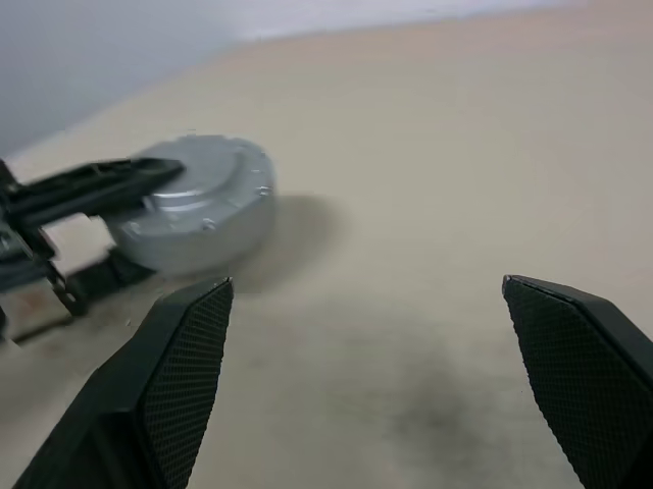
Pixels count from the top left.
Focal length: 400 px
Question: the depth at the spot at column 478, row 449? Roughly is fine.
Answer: 13 centimetres

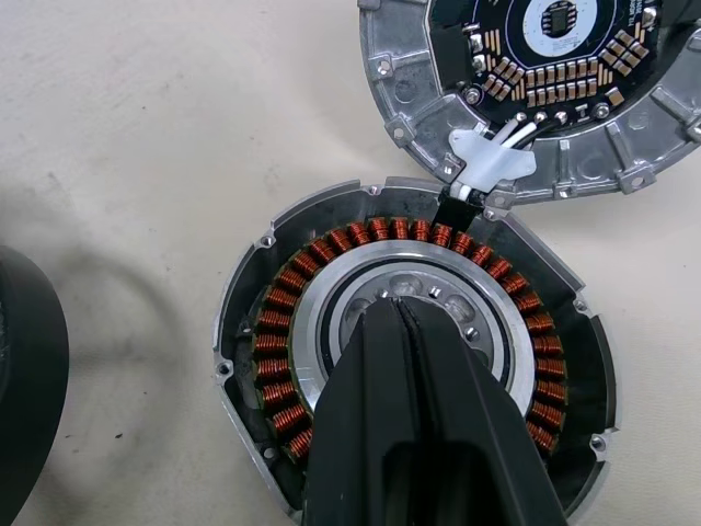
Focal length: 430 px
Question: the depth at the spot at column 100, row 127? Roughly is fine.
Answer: 16 centimetres

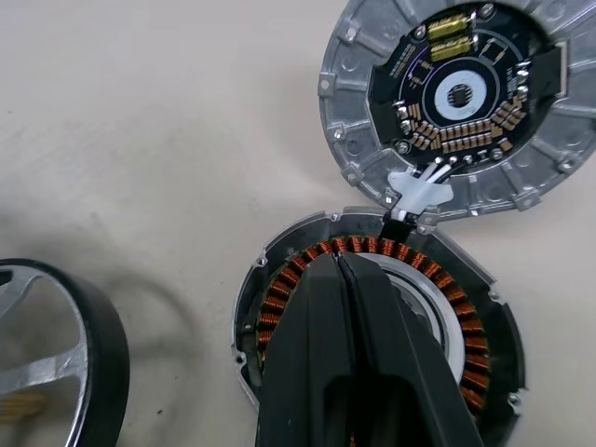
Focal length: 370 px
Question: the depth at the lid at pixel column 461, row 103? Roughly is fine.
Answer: 12 centimetres

